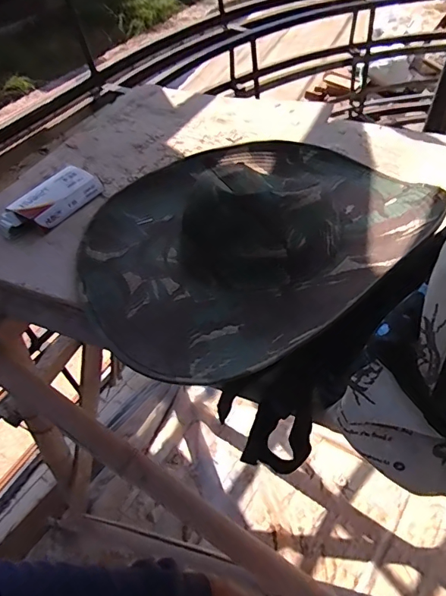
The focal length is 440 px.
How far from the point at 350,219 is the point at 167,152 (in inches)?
13.53

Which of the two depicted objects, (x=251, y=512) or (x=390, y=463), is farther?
(x=251, y=512)

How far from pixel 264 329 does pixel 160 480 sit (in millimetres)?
380

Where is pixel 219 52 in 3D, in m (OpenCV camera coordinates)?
(-0.013, -0.960, 1.691)

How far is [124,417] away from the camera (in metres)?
1.575

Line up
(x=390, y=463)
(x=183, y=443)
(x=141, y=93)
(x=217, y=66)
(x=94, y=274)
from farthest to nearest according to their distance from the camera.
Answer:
(x=217, y=66)
(x=183, y=443)
(x=141, y=93)
(x=94, y=274)
(x=390, y=463)

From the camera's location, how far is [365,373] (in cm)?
34.0

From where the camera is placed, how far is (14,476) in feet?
4.829

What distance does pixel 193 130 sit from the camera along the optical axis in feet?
2.603

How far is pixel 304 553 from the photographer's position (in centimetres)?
128.4

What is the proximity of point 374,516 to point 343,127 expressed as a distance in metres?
1.149

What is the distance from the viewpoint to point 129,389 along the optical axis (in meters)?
1.662

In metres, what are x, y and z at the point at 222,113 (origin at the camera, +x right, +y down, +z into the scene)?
(-0.001, -0.341, 0.801)

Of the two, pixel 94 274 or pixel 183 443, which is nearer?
pixel 94 274

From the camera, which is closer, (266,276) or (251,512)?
(266,276)

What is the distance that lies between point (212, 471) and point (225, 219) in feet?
3.858

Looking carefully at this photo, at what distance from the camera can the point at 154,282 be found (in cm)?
54.2

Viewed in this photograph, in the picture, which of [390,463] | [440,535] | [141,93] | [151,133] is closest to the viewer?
[390,463]

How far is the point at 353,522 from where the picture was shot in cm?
132.3

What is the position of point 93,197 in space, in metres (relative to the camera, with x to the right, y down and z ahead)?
(-0.194, -0.150, 0.657)

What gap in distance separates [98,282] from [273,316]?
0.704ft

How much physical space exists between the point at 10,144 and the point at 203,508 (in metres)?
1.065

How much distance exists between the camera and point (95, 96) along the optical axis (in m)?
1.394
